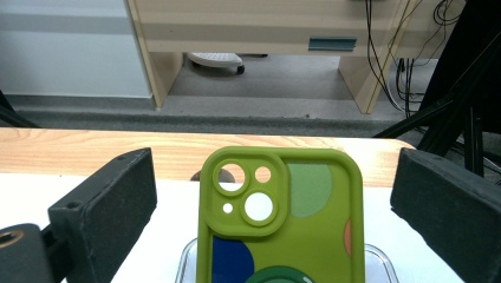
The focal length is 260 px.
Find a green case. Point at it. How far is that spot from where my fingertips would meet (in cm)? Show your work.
Where the fingertips would meet: at (270, 156), depth ≈ 11.2 cm
Green case: at (280, 219), depth ≈ 12.1 cm
Ahead = object depth − fingertip depth = 12.1 − 11.2 = 0.9 cm
Right of the fingertips ≈ 0.6 cm
Down from the fingertips ≈ 3.1 cm
Straight-line distance = √(ahead² + right² + down²) = √(0.9² + 0.6² + 3.1²) = 3.3 cm
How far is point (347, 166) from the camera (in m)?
0.12
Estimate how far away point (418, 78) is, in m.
1.45
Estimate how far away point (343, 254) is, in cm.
11.8
